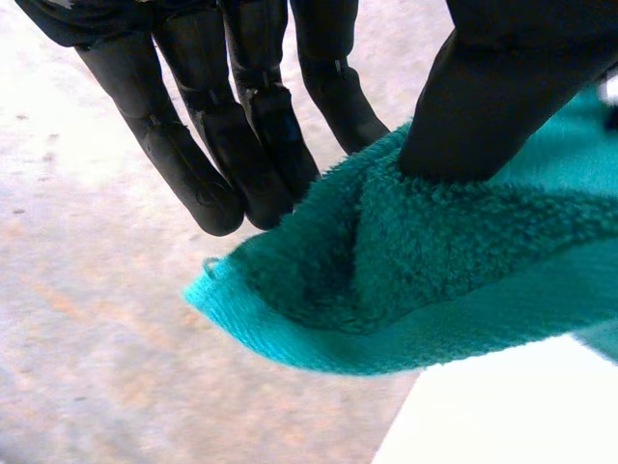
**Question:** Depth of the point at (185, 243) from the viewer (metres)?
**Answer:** 0.658

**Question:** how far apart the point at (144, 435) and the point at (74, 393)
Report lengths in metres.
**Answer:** 0.129

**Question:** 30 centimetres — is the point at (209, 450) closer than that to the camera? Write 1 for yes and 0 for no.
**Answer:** 0

